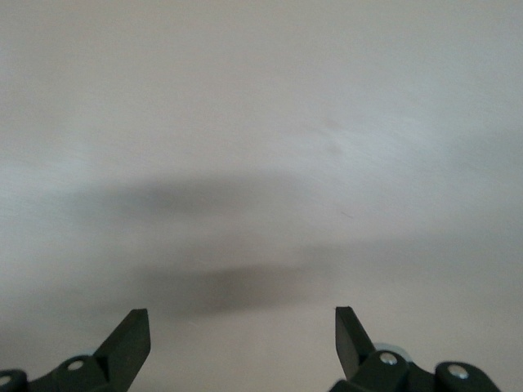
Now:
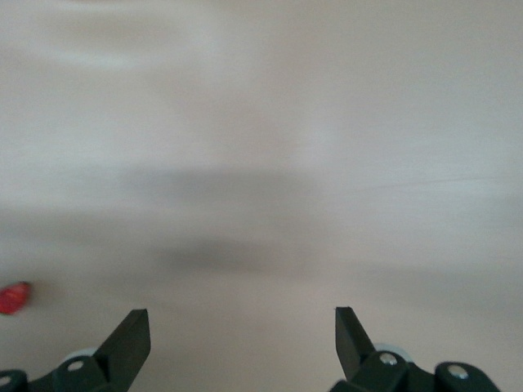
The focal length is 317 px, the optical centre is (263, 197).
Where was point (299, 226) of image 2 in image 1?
[114, 226]
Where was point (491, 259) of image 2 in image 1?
[339, 215]
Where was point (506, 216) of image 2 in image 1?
[343, 162]
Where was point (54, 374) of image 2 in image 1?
on the gripper
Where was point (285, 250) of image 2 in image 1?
[106, 258]
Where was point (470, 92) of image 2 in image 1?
[270, 24]
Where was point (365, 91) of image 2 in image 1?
[150, 46]
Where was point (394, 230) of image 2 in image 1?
[224, 206]
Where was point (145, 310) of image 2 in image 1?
on the gripper
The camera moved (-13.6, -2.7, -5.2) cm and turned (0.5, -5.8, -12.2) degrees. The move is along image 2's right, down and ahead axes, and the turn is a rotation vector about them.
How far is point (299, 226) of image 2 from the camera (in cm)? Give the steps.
Match in image 1: (114, 226)
Lens distortion: small
With the camera's turn undone = (114, 226) rotated by (-0.5, 5.8, 12.2) degrees = (148, 200)
Parallax in x = 148 - 299 = -151 px
Pixels from centre = 148 - 263 = -115 px
Depth = (focal length * move right - pixels from centre * move ahead) / parallax = (317 * (-13.6) - (-115) * (-5.2)) / (-151) = (-4311.2 - 598) / (-151) = -4909.2 / (-151) = 32.5 cm
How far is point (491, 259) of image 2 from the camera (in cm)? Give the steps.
Match in image 1: (339, 215)
Lens distortion: small
With the camera's turn undone = (339, 215) rotated by (-0.5, 5.8, 12.2) degrees = (368, 238)
Parallax in x = 368 - 491 = -123 px
Pixels from centre = 368 - 263 = 105 px
Depth = (focal length * move right - pixels from centre * move ahead) / parallax = (317 * (-13.6) - 105 * (-5.2)) / (-123) = (-4311.2 - (-546)) / (-123) = -3765.2 / (-123) = 30.6 cm
